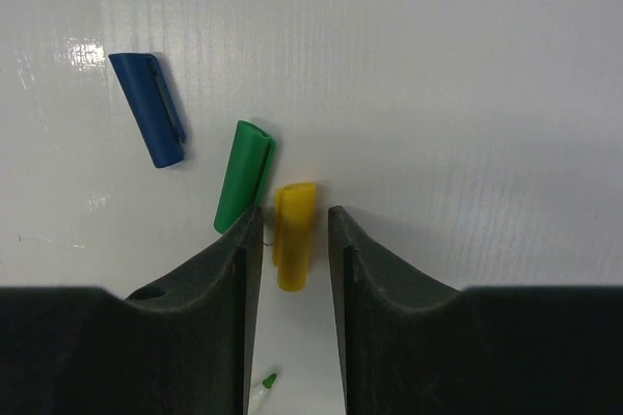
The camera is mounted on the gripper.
Question: A sideways reach starts at the blue cap at [139, 73] and ends at the green cap at [252, 150]. Which image direction is that, right or left?
A. right
B. left
Answer: A. right

Question: If a divider were set up midway between the blue cap at [139, 73] and the yellow cap at [294, 199], which compartment would the blue cap at [139, 73] end up in, from the camera's view: left or right?
A. right
B. left
Answer: B. left

